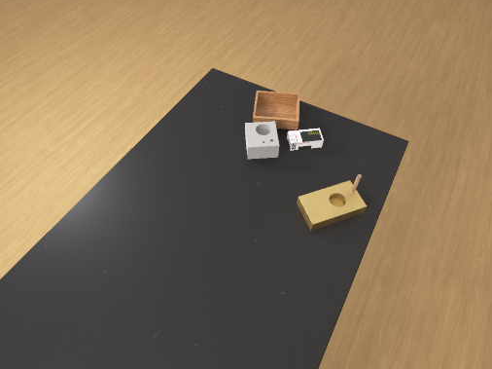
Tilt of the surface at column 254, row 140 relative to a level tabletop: 0 deg
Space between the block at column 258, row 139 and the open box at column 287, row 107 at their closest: 18 mm
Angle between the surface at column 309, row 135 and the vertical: 89 deg
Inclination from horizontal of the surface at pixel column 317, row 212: 0 deg
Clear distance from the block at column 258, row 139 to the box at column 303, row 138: 29 mm
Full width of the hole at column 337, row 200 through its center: 36 mm
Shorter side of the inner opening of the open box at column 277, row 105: 91 mm
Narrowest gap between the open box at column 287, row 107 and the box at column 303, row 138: 26 mm
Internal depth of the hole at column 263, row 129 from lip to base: 16 mm
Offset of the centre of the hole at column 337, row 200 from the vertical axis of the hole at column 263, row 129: 243 mm
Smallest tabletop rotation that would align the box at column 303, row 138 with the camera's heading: 83 deg
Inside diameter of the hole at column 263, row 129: 37 mm
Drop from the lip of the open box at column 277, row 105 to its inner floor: 28 mm
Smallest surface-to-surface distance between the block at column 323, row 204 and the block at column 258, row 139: 133 mm
